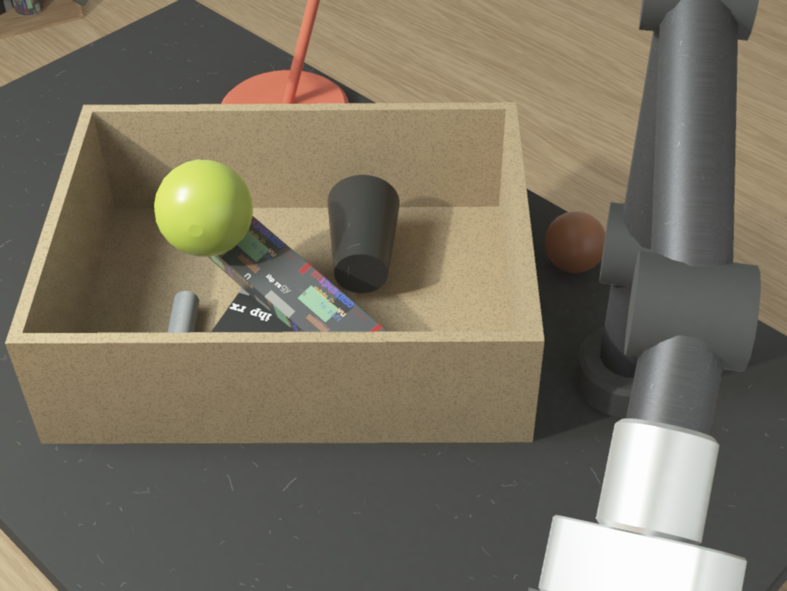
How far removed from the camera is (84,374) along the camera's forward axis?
2.924 ft

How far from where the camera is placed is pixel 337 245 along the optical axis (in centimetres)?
103.8

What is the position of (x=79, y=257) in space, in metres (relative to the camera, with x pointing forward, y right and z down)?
(1.029, -0.277, -0.034)

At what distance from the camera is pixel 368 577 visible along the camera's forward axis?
2.821ft

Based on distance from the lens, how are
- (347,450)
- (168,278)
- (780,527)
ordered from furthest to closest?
(168,278) > (347,450) > (780,527)

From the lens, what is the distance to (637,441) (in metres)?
0.638

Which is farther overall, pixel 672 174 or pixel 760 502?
pixel 760 502

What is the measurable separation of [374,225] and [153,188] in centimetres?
24.0

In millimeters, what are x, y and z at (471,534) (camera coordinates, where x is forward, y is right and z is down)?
(885, 59, 181)

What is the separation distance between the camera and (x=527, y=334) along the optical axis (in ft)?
2.846

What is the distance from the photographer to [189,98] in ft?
4.235

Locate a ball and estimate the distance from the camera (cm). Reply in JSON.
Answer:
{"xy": [575, 242], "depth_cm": 104.7}

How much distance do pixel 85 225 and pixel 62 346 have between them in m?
0.208

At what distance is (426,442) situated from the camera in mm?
947

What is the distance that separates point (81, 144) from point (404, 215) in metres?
0.312

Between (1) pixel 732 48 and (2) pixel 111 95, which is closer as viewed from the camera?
(1) pixel 732 48

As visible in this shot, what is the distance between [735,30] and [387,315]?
0.441 meters

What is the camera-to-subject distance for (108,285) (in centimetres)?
107.8
